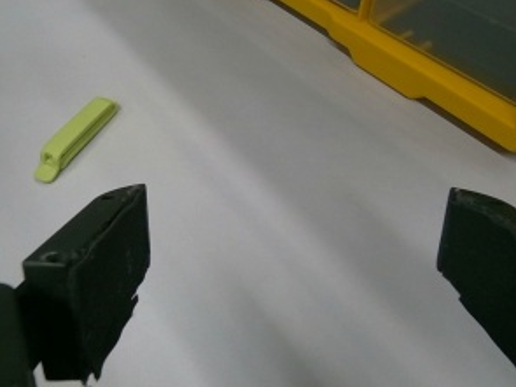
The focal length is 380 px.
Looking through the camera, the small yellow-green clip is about 22.3 cm away.
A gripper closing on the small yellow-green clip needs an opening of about 1.6 cm.
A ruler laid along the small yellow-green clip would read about 6.3 cm.
